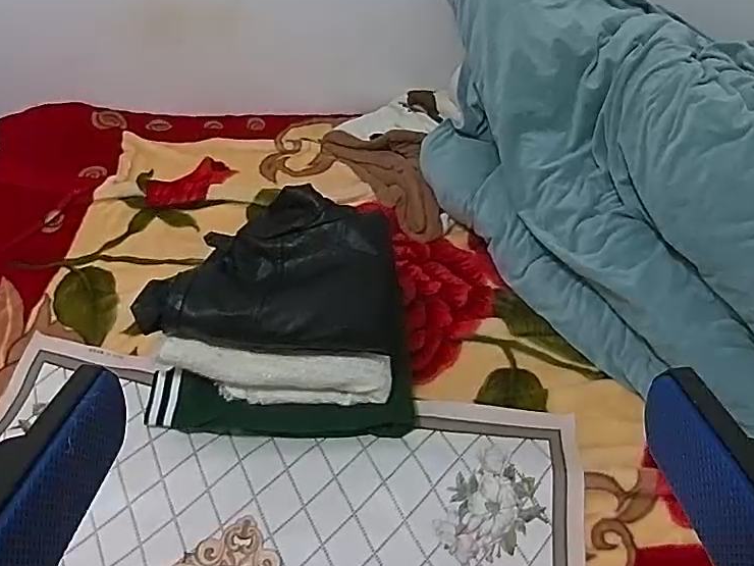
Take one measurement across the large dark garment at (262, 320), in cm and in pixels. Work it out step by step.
Physical size ≈ 35.5 cm
Edges: (161, 332), (401, 304)
Apparent size = √((401 − 161)² + (332 − 304)²) = 242 px
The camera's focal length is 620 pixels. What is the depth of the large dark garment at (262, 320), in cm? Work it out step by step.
Depth = focal length × physical size / apparent size = 620 × 35.5 / 242 = 91.0 cm
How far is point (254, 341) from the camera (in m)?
0.83
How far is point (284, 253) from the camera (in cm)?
86.3
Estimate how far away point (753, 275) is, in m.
0.85
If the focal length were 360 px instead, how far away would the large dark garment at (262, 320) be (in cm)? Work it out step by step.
Depth = focal length × physical size / apparent size = 360 × 35.5 / 242 = 52.8 cm
